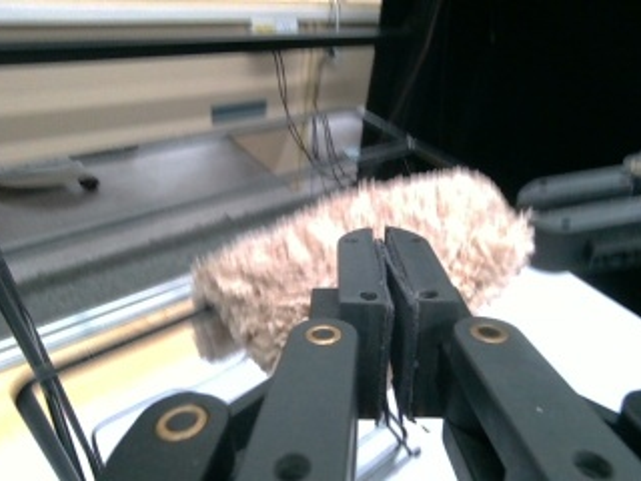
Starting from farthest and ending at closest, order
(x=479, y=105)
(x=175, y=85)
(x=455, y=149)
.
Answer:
(x=455, y=149) > (x=479, y=105) > (x=175, y=85)

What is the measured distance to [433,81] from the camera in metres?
1.44

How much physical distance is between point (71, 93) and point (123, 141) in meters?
0.19

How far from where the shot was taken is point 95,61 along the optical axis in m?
0.86

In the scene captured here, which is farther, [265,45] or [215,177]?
[215,177]

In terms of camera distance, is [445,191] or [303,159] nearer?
[445,191]

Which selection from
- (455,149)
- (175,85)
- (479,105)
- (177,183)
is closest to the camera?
(175,85)

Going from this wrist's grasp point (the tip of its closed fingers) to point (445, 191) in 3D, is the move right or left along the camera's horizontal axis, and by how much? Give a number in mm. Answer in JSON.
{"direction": "right", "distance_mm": 32}

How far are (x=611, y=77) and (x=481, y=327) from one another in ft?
4.38

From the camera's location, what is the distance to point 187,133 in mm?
1443

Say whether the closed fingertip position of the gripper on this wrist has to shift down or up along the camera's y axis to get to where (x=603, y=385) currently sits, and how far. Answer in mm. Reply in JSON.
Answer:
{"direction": "down", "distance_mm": 148}

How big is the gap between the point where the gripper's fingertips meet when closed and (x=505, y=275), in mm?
58

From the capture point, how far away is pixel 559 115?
1242 mm

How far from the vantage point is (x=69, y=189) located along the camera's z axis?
165.5 centimetres

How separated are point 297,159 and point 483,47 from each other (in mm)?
797

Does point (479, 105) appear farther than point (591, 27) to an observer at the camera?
Yes

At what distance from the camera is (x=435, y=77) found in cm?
143.4

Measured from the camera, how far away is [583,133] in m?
1.19

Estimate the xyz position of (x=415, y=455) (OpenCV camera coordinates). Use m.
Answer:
(0.082, 0.185, 0.370)

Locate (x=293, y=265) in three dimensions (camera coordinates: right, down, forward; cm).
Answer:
(-0.7, 0.7, 11.8)

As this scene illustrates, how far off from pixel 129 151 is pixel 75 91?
2.530 feet

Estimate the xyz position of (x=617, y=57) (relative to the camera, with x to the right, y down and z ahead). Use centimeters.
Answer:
(75.6, -46.6, 107.4)

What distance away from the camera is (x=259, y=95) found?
1.52 m

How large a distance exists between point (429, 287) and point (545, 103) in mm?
1418

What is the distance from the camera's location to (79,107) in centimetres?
120.2

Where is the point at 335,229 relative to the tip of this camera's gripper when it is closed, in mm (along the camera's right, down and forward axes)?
(-8, -11, 21)

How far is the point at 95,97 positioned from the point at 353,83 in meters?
0.93
